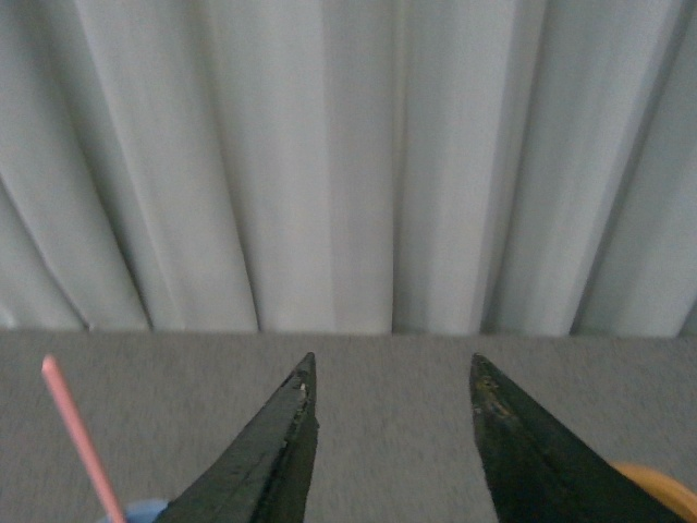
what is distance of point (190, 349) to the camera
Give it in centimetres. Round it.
Roughly 53cm.
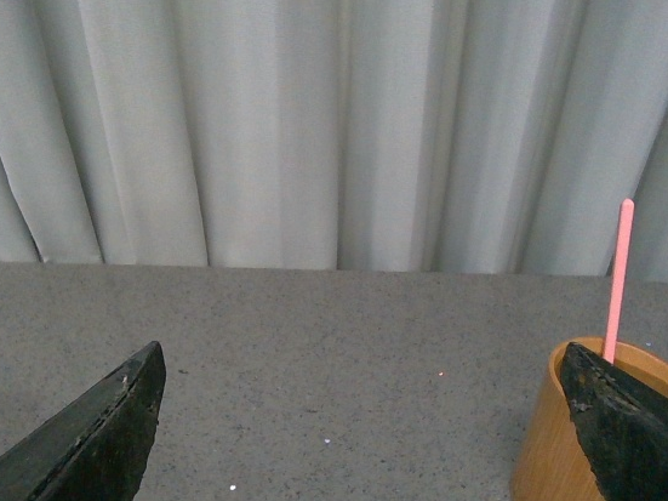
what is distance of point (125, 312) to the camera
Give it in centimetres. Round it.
Roughly 55cm.
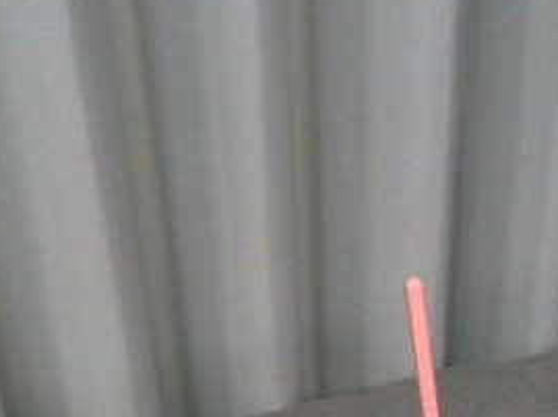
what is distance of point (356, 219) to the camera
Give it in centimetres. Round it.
Roughly 64cm.
